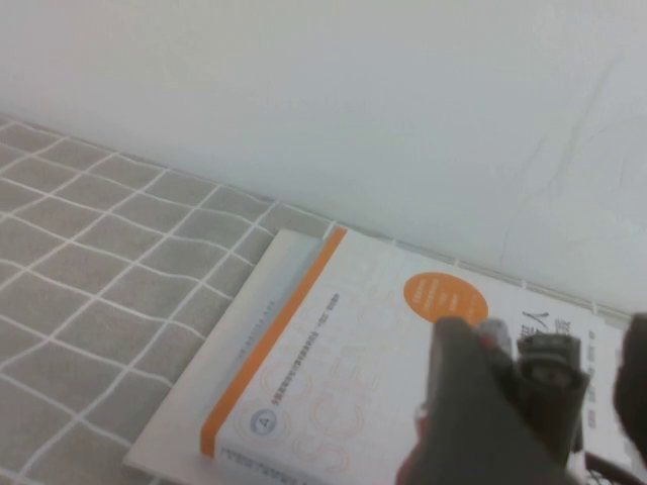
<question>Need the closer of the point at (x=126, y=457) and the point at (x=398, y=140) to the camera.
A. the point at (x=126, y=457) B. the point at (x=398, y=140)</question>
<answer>A</answer>
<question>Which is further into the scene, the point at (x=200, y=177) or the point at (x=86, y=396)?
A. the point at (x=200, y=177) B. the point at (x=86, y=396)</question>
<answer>A</answer>
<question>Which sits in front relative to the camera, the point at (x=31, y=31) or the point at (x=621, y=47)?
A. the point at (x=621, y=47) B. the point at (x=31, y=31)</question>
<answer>A</answer>
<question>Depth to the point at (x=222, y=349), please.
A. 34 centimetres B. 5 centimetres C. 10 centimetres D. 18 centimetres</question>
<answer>A</answer>
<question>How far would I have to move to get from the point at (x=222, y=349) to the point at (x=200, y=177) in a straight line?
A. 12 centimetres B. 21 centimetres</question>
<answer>B</answer>
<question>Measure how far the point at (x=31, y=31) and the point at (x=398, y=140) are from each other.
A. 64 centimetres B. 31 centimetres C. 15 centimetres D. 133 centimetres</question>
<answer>B</answer>
